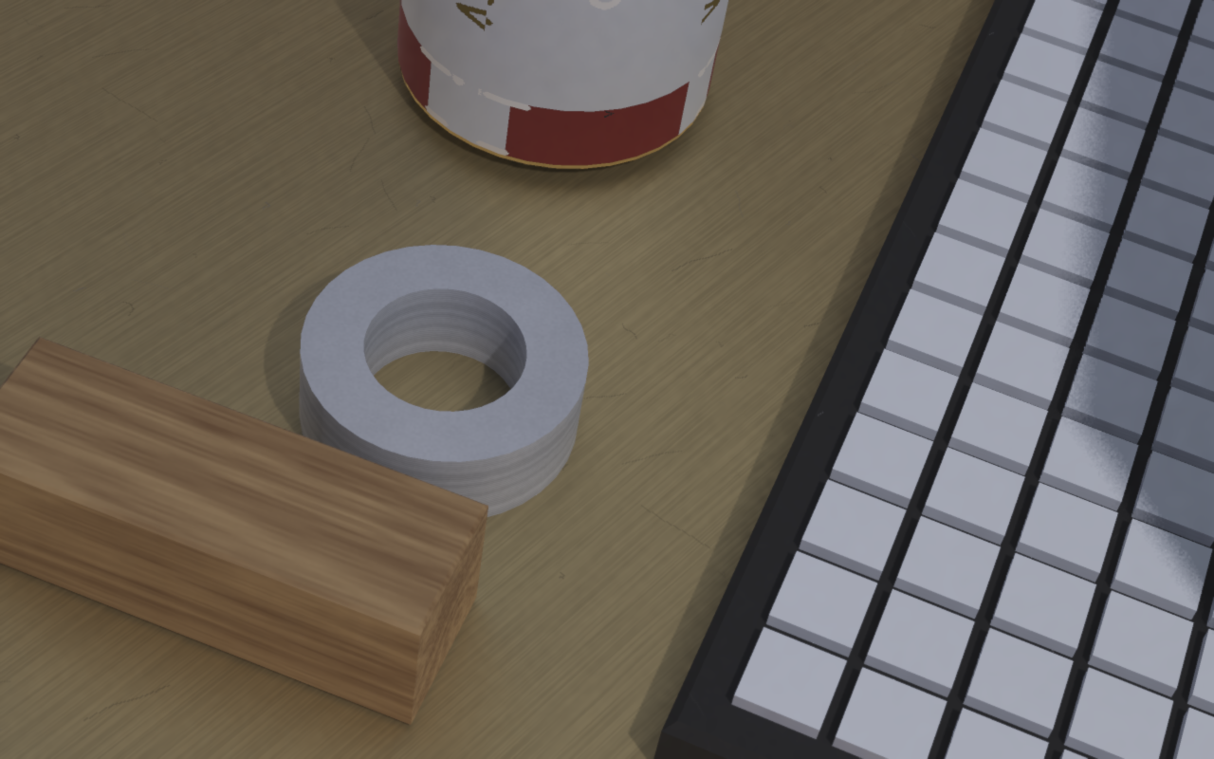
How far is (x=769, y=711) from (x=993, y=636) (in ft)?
0.15

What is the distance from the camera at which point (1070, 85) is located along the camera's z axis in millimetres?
487

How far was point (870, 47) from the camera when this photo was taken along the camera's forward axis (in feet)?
1.69

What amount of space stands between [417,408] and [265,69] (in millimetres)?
123

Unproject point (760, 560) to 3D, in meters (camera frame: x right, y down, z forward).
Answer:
(0.029, 0.034, 0.389)

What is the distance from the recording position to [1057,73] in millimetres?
490

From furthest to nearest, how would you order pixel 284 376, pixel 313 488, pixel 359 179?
1. pixel 359 179
2. pixel 284 376
3. pixel 313 488

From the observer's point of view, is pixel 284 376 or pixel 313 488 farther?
pixel 284 376

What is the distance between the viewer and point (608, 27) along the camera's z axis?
43.6cm

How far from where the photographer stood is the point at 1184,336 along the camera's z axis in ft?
1.45

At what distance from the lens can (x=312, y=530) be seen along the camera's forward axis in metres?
0.36

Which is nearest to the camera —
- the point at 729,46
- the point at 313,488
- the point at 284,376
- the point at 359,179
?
the point at 313,488

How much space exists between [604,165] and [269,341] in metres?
0.09

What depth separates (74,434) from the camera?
36.8 centimetres

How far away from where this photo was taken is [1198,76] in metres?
0.49

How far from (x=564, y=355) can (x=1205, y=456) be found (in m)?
0.13

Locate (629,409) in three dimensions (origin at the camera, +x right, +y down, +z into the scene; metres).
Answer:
(0.005, 0.006, 0.428)

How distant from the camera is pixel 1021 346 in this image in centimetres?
43.0

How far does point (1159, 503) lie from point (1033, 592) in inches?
1.46

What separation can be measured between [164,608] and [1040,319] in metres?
0.19

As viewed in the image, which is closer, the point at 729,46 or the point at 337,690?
the point at 337,690

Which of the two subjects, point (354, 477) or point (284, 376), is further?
point (284, 376)

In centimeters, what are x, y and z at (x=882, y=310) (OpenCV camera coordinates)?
(5.8, -1.4, 43.6)
